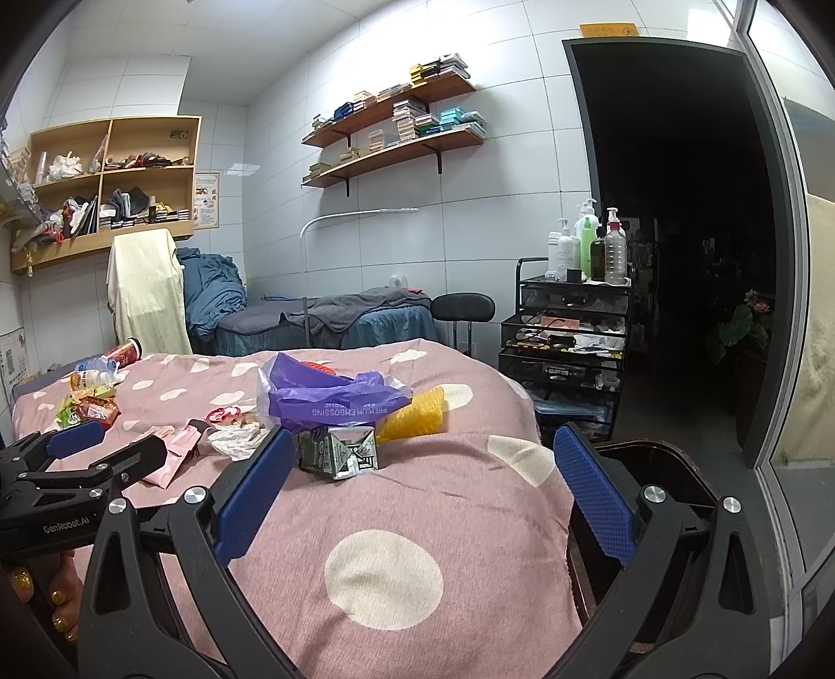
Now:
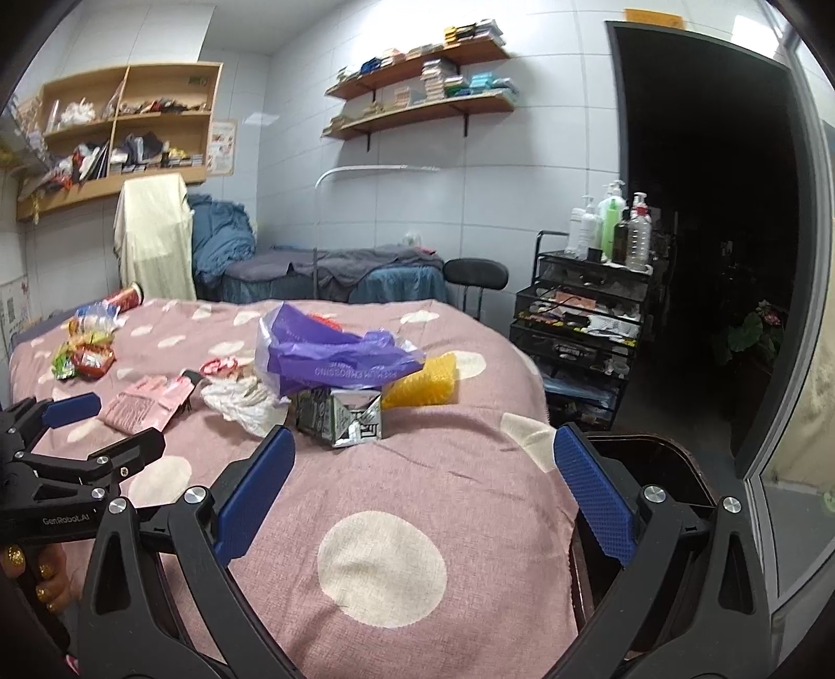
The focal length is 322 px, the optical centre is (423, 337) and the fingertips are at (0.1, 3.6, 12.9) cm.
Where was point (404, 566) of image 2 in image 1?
[403, 576]
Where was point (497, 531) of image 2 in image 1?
[488, 541]
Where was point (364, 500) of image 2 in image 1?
[363, 521]
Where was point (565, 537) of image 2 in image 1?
[561, 543]
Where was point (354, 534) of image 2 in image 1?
[356, 551]
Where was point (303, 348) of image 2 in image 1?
[300, 392]
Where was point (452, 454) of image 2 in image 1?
[443, 477]
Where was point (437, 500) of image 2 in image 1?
[430, 517]
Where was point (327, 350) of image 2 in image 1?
[322, 392]
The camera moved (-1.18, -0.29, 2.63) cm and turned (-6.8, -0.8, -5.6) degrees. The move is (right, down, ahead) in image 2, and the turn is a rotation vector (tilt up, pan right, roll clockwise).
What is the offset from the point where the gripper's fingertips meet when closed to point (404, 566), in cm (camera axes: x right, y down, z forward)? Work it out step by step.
Match in image 1: (403, 576)
Lens distortion: too large to triangulate
Estimated depth ≈ 13.9 cm
Right of the camera ≈ -1.0 cm
Down from the camera ≈ 12.2 cm
From the fingertips = (right, down, depth) − fingertips = (-1.0, 12.2, 13.9) − (0.1, 3.6, 12.9) = (-1.1, 8.6, 1.0) cm
Would closing now pinch that exact spot? no
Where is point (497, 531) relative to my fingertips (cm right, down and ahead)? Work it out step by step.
Match in image 1: (488, 541)
Lens distortion: too large to triangulate
Estimated depth ≈ 16.9 cm
Right of the camera ≈ 4.6 cm
Down from the camera ≈ 12.0 cm
From the fingertips = (right, down, depth) − fingertips = (4.6, 12.0, 16.9) − (0.1, 3.6, 12.9) = (4.5, 8.4, 4.0) cm
Would closing now pinch that exact spot? no
